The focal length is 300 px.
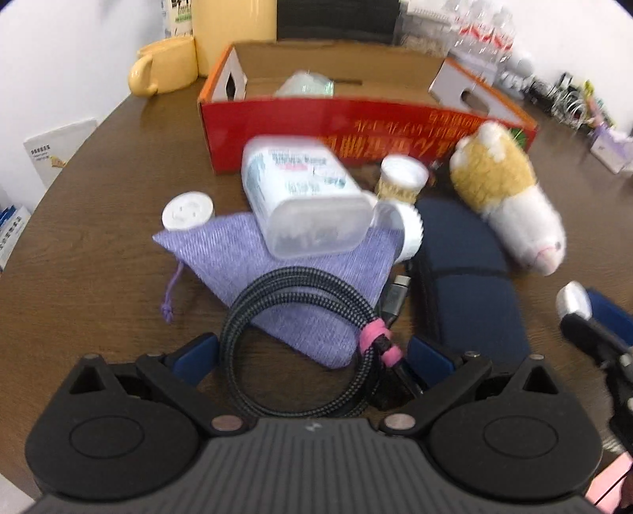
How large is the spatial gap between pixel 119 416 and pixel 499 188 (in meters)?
0.221

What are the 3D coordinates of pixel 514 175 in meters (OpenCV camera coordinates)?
(0.133, -0.059, 0.158)

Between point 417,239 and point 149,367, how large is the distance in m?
0.155

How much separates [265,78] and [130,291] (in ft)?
1.129

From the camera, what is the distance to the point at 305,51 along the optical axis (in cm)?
33.3

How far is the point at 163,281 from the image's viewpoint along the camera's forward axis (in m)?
0.178

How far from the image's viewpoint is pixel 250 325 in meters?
0.164

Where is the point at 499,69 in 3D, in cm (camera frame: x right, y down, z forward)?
(45.4, -47.9, 50.0)

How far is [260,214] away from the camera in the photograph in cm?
16.8

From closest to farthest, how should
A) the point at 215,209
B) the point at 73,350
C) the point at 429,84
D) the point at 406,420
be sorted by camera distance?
the point at 406,420
the point at 73,350
the point at 215,209
the point at 429,84

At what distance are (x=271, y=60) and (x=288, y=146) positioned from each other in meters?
0.256

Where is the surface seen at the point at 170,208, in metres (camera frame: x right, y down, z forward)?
(-0.108, -0.042, 0.201)

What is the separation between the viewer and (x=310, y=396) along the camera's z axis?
14.5 centimetres

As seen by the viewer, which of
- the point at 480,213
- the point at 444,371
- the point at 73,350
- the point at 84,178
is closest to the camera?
the point at 444,371

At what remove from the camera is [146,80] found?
31.7 cm

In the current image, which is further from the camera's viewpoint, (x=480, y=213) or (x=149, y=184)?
(x=149, y=184)

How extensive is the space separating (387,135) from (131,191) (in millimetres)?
231

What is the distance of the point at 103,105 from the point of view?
0.606 metres

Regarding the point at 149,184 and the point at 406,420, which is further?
the point at 149,184

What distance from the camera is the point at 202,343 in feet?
0.397

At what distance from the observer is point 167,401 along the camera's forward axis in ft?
0.224

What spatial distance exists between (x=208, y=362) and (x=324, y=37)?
1.904ft
